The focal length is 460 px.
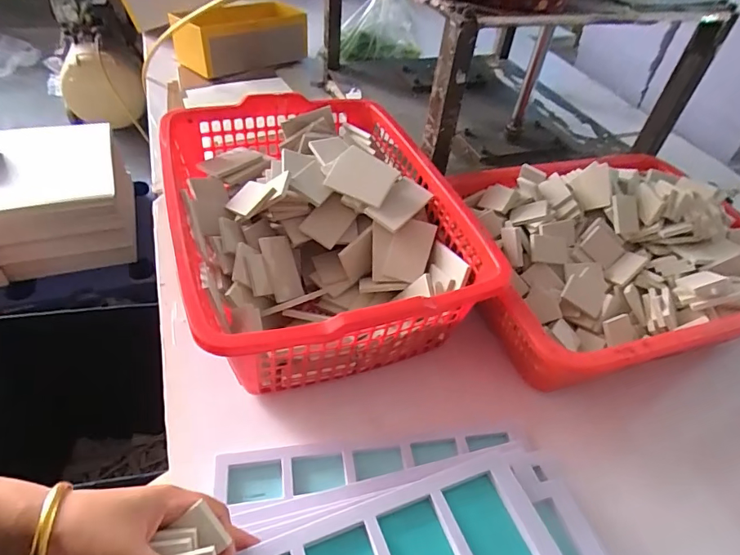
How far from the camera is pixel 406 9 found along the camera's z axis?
104.9cm

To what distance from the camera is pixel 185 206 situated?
57.9 cm

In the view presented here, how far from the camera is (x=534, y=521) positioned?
0.424 meters

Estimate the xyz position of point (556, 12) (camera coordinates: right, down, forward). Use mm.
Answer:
(238, -339, 593)

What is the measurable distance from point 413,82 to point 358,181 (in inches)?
18.60

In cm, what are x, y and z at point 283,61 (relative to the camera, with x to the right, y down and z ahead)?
(-23.6, -59.2, 127.3)

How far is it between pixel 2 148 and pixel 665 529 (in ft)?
6.590

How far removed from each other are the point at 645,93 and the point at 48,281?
1821 mm

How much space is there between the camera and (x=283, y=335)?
437 millimetres

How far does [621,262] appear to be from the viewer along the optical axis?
2.131 ft

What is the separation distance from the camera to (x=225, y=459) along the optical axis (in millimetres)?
491

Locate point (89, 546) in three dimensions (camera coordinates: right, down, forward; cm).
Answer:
(-18.1, 17.4, 30.0)

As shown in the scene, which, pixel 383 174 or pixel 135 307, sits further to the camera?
pixel 135 307

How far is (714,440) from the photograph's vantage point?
0.594 metres

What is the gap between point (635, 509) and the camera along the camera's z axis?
0.514 m

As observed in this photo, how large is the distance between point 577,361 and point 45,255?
1.490 m

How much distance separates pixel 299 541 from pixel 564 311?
1.408 ft

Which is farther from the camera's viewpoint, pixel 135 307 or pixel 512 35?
pixel 512 35

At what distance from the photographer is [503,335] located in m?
0.609

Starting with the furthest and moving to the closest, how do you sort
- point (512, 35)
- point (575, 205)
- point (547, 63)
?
point (547, 63) > point (512, 35) > point (575, 205)

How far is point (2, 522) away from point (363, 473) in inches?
12.38

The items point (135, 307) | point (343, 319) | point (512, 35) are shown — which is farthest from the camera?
point (512, 35)

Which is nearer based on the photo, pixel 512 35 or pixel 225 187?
pixel 225 187
